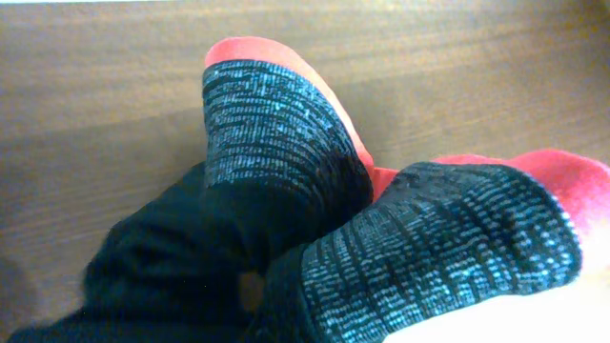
the surface at 49,110 camera depth ... 28 centimetres
the surface at 193,20 depth ... 36 centimetres
the surface at 396,67 z-depth ... 44 centimetres
the surface at 70,227 distance to camera ... 26 centimetres
the surface at 111,61 z distance from camera ... 31 centimetres
farther one between the surface at 357,47 and the surface at 56,98 ... the surface at 357,47
the surface at 111,61 distance from the surface at 56,98 ... 6 centimetres
